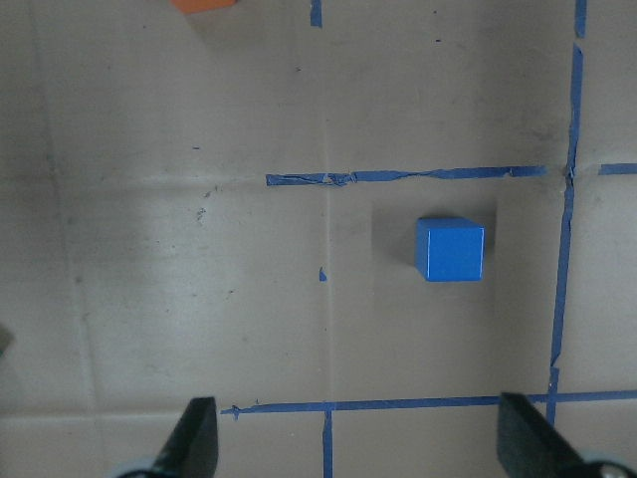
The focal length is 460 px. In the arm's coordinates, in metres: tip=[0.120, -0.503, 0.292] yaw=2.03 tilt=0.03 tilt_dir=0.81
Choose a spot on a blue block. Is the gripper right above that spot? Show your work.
Blue block: at (450, 243)
Where the gripper would land: (330, 256)
Error right in the picture ≈ 0.104 m
Error up in the picture ≈ 0.018 m
Picture right, in the arm's axes = (cos(yaw), sin(yaw)) = (cos(2.03), sin(2.03)) = (-0.443, 0.896)
Picture up, in the arm's axes = (-sin(yaw), cos(yaw)) = (-0.896, -0.443)
Move = error right × picture right + error up × picture up = 0.104 × (-0.443, 0.896) + 0.018 × (-0.896, -0.443) = (-0.062, 0.085) m
Goal = tip + move = (0.120, -0.503) + (-0.062, 0.085) = (0.058, -0.418) m
Length of the move = √((-0.062)² + 0.085²) = 0.105 m
Lined up (within 0.02 m)? 0.105 ≥ 0.02, so no
